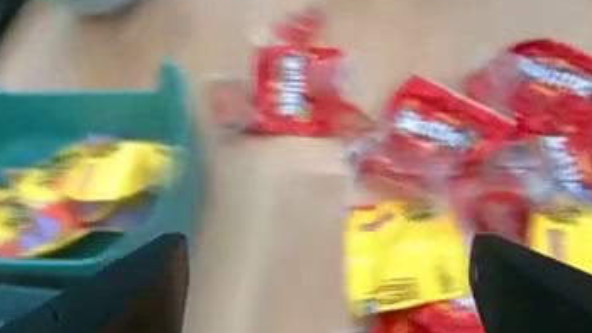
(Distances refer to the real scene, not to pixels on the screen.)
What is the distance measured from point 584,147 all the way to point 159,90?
27.6cm

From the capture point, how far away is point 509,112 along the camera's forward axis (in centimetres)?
37.2

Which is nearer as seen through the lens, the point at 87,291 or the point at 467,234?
the point at 87,291

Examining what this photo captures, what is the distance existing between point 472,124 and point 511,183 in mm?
53

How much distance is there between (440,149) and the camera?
14.07 inches

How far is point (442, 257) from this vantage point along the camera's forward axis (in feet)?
1.02

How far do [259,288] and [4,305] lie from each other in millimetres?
155

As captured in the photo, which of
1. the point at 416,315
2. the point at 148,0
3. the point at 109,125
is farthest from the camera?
the point at 148,0

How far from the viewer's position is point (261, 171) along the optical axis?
0.39 m

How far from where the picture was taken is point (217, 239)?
1.206 feet

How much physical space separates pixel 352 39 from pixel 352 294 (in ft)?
0.73

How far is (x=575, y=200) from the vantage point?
1.035 ft

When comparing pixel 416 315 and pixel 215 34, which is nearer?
pixel 416 315

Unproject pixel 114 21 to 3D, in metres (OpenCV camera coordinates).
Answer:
(-0.172, -0.138, 0.514)

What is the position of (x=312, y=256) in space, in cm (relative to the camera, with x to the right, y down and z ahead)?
(1.0, 5.7, 35.0)

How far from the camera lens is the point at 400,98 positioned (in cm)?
39.1

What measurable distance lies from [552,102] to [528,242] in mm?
108

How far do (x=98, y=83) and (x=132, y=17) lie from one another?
8.2cm

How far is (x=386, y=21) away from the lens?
0.45 m

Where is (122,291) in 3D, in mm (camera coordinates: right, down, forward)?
(-25, 18, 77)

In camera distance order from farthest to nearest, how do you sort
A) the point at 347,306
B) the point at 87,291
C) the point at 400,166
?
the point at 400,166 → the point at 347,306 → the point at 87,291

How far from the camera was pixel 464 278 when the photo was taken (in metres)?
0.30

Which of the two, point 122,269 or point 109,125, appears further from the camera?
point 109,125
